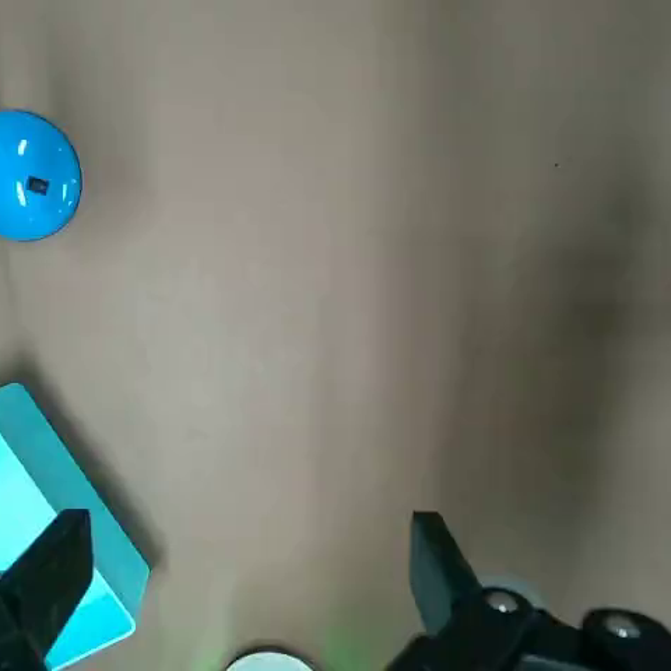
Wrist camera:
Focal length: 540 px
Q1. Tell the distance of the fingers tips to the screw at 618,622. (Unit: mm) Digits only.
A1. 92

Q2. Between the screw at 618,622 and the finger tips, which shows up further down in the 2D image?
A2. the screw at 618,622

